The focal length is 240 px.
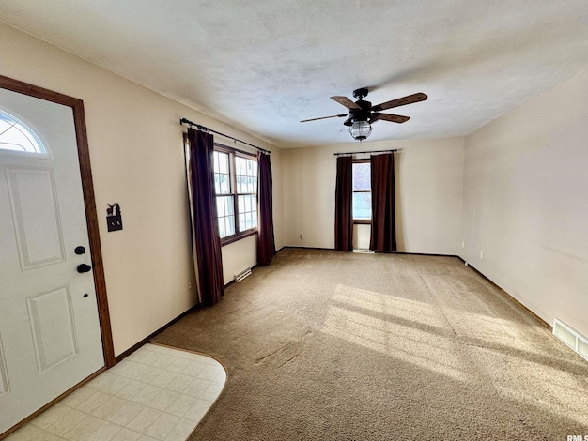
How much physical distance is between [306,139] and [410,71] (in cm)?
286

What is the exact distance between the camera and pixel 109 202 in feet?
6.91

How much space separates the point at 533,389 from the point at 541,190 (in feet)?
6.56

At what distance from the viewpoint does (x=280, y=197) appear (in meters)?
5.89

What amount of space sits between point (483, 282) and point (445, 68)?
3235 millimetres

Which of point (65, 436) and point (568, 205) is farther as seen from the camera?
point (568, 205)

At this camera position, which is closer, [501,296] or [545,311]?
[545,311]

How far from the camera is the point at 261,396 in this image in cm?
173

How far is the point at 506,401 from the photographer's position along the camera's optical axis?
64.2 inches

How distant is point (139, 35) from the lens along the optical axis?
1.60 meters

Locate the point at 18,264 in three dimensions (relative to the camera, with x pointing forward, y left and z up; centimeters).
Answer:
(158, 177, -28)

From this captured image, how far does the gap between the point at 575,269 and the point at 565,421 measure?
4.47 feet

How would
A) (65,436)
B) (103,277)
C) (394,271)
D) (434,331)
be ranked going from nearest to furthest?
(65,436)
(103,277)
(434,331)
(394,271)

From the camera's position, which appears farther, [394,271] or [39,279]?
[394,271]

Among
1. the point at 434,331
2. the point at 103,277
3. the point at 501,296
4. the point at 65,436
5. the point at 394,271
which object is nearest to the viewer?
the point at 65,436

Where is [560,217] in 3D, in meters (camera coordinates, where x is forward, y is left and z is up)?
(2.31, -2.59, 0.03)

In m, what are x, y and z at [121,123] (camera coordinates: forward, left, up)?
(2.21, 1.55, 0.88)

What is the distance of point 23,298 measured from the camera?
1.60 meters

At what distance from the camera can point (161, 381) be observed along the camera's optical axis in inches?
76.6

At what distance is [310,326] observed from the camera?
2.64m

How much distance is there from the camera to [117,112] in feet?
7.13

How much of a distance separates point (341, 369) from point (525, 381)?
4.48 ft

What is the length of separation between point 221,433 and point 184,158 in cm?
264
